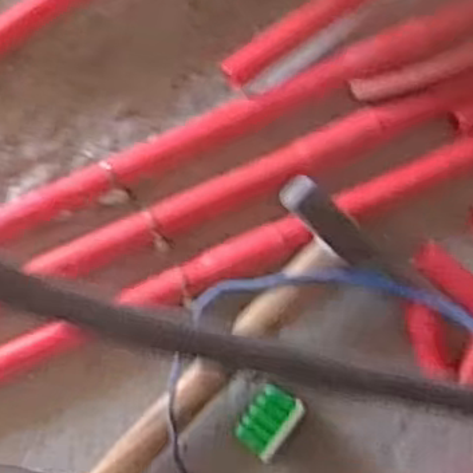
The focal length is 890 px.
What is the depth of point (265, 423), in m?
0.555
